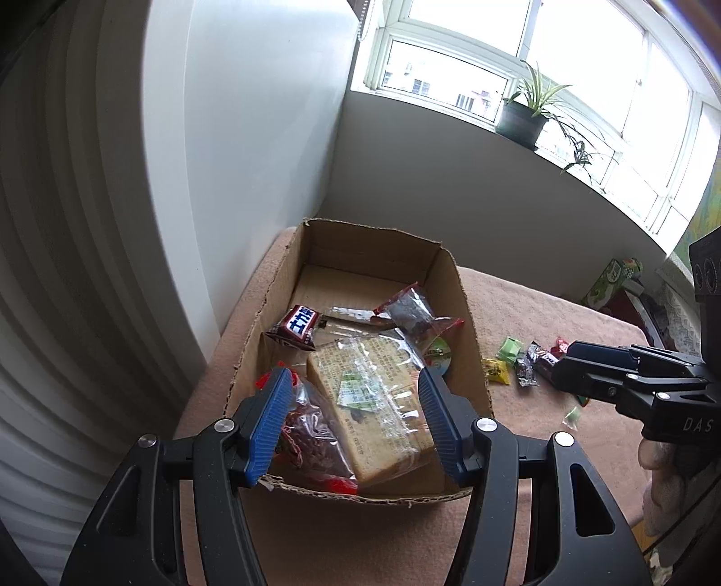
Would you say the surface at <425, 75> is behind the surface at <446, 332>, depth-wise, from the camera's view?

yes

I want to know how far the surface at <446, 332> is from the surface at <175, 309>. Answer in mm. A rough figure will do. Reply in plain English.

As the crow flies, the surface at <446, 332> to the surface at <175, 309> is 226 mm.

is the surface at <336, 374> closer than 100 mm to the camera

no

